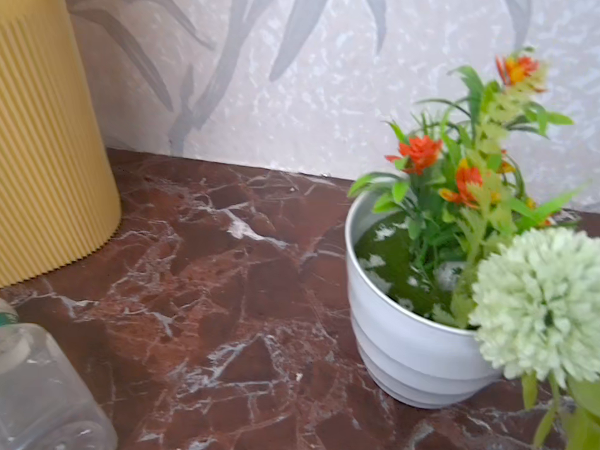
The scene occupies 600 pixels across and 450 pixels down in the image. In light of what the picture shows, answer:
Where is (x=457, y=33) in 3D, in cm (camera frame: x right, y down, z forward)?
(14.4, -16.3, 40.4)

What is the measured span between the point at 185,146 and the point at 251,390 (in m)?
0.33

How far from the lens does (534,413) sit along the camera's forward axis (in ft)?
0.97

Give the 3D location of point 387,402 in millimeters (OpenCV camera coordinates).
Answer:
(62, 121, 302)

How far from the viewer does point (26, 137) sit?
0.32 meters

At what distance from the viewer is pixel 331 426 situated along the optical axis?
28.9 cm

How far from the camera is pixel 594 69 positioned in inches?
15.52

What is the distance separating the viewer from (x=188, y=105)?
1.683 feet

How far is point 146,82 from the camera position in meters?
0.51

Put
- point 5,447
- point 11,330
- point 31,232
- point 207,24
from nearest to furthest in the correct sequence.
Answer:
1. point 5,447
2. point 11,330
3. point 31,232
4. point 207,24

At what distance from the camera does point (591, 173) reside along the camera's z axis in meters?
0.45

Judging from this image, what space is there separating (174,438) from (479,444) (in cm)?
20.7

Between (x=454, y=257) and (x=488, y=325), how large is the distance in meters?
0.08

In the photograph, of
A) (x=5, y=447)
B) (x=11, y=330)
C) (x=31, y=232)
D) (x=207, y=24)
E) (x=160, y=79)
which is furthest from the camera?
(x=160, y=79)

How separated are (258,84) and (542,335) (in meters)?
0.39

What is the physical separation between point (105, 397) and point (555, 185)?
47.3cm

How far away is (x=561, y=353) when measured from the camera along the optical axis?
6.56 inches

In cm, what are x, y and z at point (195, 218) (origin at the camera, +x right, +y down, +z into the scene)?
(-10.9, -0.5, 44.4)

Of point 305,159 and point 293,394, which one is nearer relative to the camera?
point 293,394

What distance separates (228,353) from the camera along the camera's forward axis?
1.084 feet

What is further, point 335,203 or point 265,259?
point 335,203

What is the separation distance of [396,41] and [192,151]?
0.27 metres

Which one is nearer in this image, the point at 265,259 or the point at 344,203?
the point at 265,259
